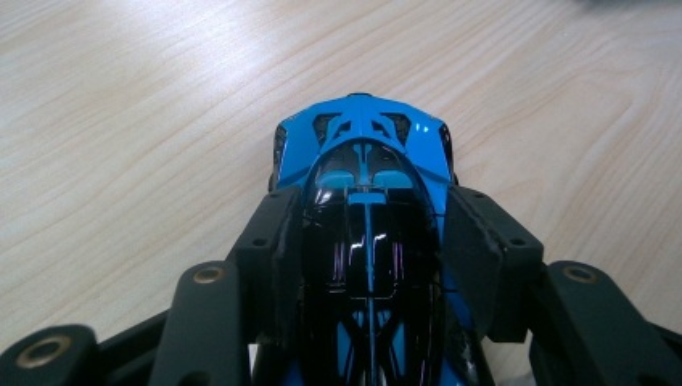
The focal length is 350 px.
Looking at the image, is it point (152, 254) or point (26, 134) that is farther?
point (26, 134)

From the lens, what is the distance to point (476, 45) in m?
0.19

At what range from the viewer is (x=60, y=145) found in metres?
0.16

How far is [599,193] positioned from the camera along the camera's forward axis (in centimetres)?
14.5

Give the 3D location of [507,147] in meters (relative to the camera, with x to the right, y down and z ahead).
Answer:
(0.075, -0.021, 0.157)

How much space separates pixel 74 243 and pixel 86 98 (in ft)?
0.27

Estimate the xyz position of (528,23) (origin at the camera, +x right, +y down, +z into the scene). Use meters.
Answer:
(0.107, -0.097, 0.198)

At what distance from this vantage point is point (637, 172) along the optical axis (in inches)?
5.88

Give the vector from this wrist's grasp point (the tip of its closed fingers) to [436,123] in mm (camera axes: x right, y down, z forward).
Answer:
(25, -33, 15)

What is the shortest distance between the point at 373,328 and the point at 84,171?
0.488ft

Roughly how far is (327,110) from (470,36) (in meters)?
0.11

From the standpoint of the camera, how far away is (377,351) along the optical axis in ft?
0.26

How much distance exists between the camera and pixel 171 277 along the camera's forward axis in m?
0.13

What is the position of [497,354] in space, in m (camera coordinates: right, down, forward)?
(0.050, 0.052, 0.112)

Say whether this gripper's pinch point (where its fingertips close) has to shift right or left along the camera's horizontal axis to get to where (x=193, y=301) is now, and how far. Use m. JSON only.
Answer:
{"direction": "left", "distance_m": 0.035}

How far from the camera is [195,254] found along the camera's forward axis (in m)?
0.14

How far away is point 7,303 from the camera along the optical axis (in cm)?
12.8

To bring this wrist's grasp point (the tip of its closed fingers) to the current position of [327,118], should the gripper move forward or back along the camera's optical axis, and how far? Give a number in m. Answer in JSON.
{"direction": "forward", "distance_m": 0.020}

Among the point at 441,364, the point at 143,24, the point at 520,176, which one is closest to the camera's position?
the point at 441,364

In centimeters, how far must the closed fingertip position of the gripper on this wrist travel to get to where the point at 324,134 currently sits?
3.5

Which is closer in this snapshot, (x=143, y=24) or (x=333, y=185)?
(x=333, y=185)

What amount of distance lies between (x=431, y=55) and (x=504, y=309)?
0.15 meters

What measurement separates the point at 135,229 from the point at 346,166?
0.09 m

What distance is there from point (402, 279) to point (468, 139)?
98 mm

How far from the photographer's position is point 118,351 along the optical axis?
59mm

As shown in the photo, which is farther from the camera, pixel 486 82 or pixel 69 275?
pixel 486 82

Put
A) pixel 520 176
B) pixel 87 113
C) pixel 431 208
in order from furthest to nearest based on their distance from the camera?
pixel 87 113 → pixel 520 176 → pixel 431 208
